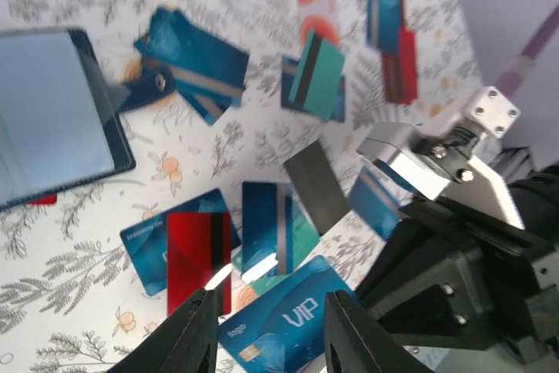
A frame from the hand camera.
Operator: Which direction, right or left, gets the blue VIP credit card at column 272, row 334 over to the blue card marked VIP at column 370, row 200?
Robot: right
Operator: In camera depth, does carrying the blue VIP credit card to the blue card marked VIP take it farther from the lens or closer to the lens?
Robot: farther
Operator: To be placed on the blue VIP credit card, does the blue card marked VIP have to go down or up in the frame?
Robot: down
